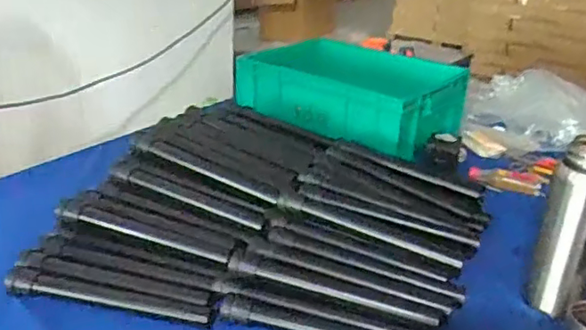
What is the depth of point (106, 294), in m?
0.657
